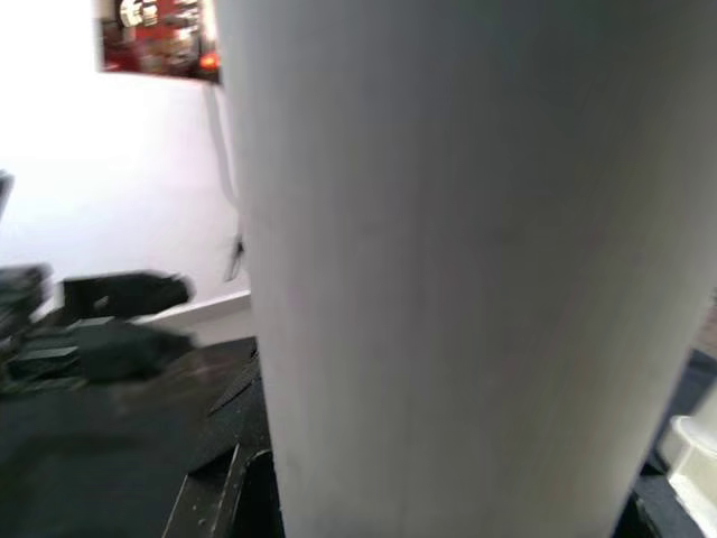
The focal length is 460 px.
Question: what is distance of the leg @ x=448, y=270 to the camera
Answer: That's 0.044 m.

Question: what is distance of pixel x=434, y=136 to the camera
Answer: That's 0.040 m.

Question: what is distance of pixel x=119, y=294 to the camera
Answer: That's 0.255 m.

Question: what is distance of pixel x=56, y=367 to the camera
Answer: That's 0.190 m.

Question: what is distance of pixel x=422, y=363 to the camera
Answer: That's 0.048 m.

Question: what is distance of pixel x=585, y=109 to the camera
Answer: That's 0.037 m.

